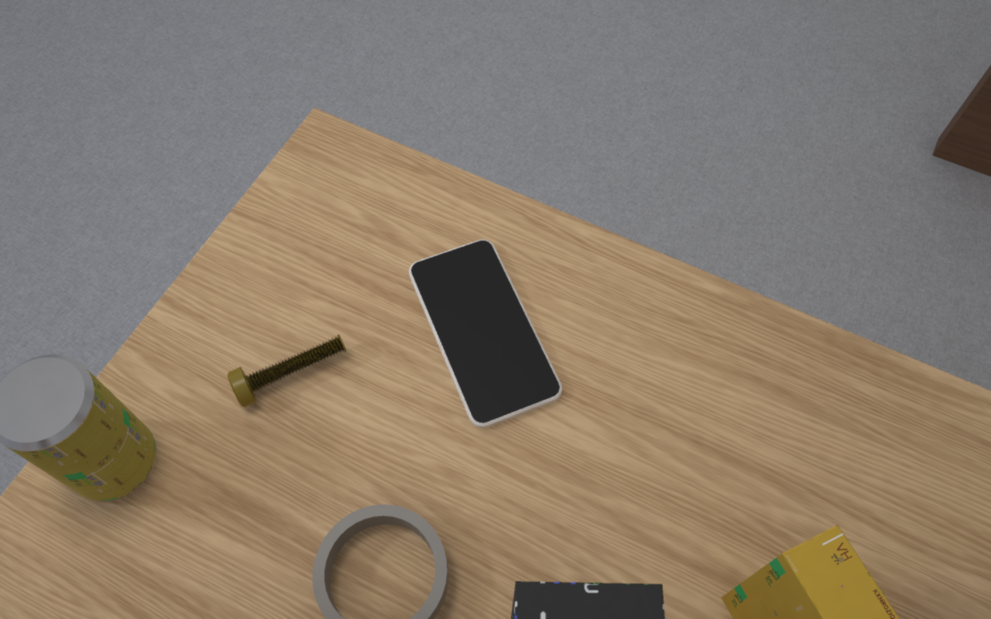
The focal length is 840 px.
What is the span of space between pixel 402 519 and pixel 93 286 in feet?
4.71

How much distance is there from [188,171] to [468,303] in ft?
4.72

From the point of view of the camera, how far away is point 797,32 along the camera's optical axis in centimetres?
213.8

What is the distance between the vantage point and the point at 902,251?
5.991 feet

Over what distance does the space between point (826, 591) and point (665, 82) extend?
1765 millimetres

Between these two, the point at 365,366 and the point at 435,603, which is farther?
the point at 365,366

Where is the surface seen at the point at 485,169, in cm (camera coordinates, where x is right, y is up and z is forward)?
(-2.2, 32.2, 192.9)

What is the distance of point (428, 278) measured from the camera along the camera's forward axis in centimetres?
70.6

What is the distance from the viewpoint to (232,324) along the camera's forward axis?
69.4 centimetres

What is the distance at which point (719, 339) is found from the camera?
27.12 inches

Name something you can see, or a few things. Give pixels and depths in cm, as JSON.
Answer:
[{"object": "bolt", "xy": [266, 376], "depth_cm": 64.8}]

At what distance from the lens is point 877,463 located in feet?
2.10

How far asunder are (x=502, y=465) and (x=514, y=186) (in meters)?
1.33

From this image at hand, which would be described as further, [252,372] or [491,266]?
[491,266]

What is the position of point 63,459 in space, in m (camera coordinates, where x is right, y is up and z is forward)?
(-0.278, -0.097, 0.541)

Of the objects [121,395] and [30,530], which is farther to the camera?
[121,395]

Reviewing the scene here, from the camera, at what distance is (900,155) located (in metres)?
1.95

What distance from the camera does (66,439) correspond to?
52.4 cm
